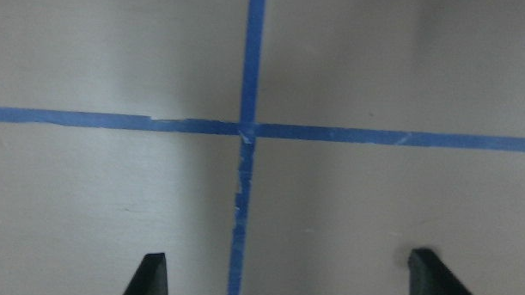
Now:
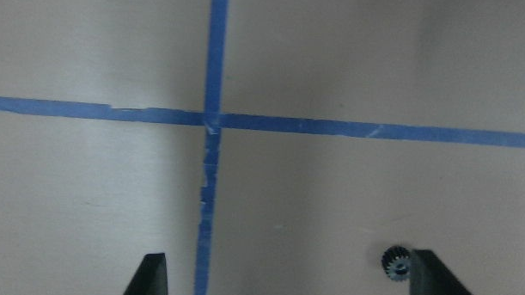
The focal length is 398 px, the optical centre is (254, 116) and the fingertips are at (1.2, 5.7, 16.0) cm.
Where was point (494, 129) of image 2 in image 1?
[519, 135]
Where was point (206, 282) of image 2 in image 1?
[239, 284]
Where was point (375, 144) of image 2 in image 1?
[403, 152]
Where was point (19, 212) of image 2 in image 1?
[60, 218]
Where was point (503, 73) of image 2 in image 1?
out of view
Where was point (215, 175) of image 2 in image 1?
[249, 182]
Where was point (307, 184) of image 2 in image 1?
[337, 190]
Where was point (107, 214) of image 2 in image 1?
[146, 220]
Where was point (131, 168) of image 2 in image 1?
[170, 176]
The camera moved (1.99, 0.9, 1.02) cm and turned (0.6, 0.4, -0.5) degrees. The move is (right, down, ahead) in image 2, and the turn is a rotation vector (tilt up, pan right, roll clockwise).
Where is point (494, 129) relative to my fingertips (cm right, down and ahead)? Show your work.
Same point in image 1: (519, 135)
Lens distortion: small
Corrected for the turn = (519, 135) rotated by (-0.6, -0.4, 0.5) degrees = (515, 141)
Shift in x = 515 - 494 = 21 px
Pixels from centre = 515 - 254 = 261 px
Depth = (focal length · move right - pixels from centre · move ahead) / shift = (398 · 1.99 - 261 · 1.02) / 21 = (792.02 - 266.22) / 21 = 525.8 / 21 = 25.0 cm
Right of the camera = (x - centre x) · depth / focal length = (494 - 254) · 25.0 / 398 = 15.1 cm
Down from the camera = (y - centre y) · depth / focal length = (129 - 116) · 25.0 / 398 = 0.8 cm
From the fingertips = (right, down, depth) - fingertips = (15.1, 0.8, 25.0) - (1.2, 5.7, 16.0) = (13.9, -4.9, 9.0) cm
Between the fingers? no
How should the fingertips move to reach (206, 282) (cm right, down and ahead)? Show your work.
Same point in image 1: (239, 284)
Lens distortion: small
Corrected for the turn = (239, 284) rotated by (-0.6, -0.4, 0.5) degrees = (235, 289)
Shift in x = 235 - 206 = 29 px
Pixels from centre = 235 - 254 = -19 px
Depth = (focal length · move right - pixels from centre · move ahead) / shift = (398 · 1.99 - (-19) · 1.02) / 29 = (792.02 - (-19.38)) / 29 = 811.4 / 29 = 28.0 cm
Right of the camera = (x - centre x) · depth / focal length = (206 - 254) · 28.0 / 398 = -3.4 cm
Down from the camera = (y - centre y) · depth / focal length = (282 - 116) · 28.0 / 398 = 11.7 cm
From the fingertips = (right, down, depth) - fingertips = (-3.4, 11.7, 28.0) - (1.2, 5.7, 16.0) = (-4.6, 6.0, 12.0) cm
Between the fingers? no
